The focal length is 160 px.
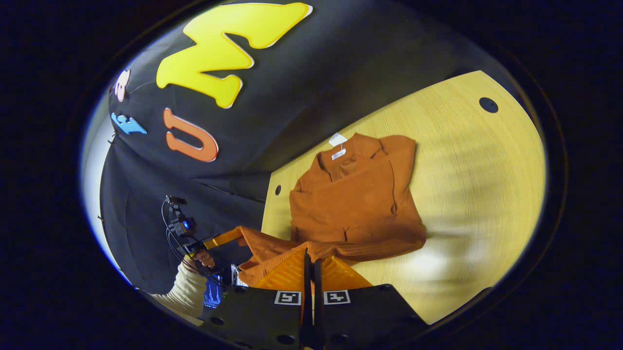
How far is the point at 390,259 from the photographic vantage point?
0.239m

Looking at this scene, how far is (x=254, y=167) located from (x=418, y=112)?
28.62 inches

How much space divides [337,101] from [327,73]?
0.107 metres

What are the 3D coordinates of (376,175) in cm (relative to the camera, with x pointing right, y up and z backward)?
(14.5, 0.9, -33.1)

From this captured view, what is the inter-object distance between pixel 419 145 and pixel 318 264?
335 millimetres

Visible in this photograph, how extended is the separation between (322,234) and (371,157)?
0.858ft

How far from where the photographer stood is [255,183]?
36.55 inches

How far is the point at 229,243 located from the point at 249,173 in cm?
76.0

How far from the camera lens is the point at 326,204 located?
43.0 centimetres

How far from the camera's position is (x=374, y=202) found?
0.312 m

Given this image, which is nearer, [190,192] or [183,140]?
[183,140]

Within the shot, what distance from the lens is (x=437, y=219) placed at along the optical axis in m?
0.204

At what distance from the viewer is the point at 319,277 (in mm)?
85

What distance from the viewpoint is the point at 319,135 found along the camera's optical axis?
1.739 feet

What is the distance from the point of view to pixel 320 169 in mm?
503

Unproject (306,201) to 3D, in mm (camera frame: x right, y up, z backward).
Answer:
(-18, -82, -507)

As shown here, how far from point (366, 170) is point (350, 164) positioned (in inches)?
2.92

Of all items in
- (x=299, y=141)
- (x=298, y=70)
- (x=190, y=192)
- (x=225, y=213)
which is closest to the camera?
(x=298, y=70)

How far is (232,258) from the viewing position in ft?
3.368

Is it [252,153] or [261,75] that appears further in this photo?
[252,153]

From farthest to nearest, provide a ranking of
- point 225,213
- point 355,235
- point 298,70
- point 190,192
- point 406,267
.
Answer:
point 225,213
point 190,192
point 355,235
point 298,70
point 406,267

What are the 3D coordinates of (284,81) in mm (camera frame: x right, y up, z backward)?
(-62, 241, -275)

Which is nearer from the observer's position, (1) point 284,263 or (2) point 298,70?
(1) point 284,263
